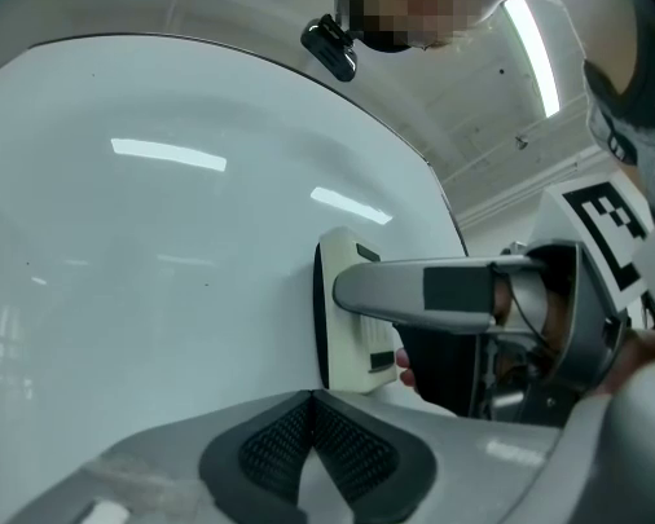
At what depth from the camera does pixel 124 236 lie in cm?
9.8

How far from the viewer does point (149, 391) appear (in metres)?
0.074

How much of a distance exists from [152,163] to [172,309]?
13.8 cm

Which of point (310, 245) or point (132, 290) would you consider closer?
point (132, 290)

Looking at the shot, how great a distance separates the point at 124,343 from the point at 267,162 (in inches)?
8.47

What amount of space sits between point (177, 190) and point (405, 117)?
2.824 meters

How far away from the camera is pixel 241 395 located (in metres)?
0.105

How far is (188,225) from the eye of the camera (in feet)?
0.429

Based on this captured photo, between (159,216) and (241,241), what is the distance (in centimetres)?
7.0

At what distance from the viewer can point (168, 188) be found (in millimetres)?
132

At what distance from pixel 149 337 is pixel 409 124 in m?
2.982

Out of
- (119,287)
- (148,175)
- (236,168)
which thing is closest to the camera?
(119,287)

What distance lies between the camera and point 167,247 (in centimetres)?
11.7

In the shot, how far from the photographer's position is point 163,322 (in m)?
0.096

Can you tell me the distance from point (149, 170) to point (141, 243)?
7.5 cm

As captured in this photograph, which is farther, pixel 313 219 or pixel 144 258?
pixel 313 219

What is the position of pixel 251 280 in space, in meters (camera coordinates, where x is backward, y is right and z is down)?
(-0.144, -0.059, 0.013)

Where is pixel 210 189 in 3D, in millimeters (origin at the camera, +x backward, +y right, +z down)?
(-154, -103, -68)

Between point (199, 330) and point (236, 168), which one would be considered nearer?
point (199, 330)

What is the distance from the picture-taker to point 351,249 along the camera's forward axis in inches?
5.57

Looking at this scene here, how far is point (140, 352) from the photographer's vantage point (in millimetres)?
80

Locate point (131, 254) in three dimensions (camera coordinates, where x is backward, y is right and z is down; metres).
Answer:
(-0.097, -0.134, -0.010)

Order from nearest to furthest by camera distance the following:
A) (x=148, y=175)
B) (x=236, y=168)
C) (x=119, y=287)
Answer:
(x=119, y=287) < (x=148, y=175) < (x=236, y=168)
